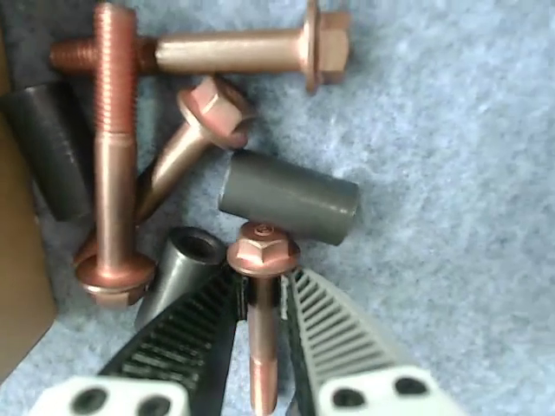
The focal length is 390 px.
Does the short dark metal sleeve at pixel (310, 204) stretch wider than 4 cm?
no
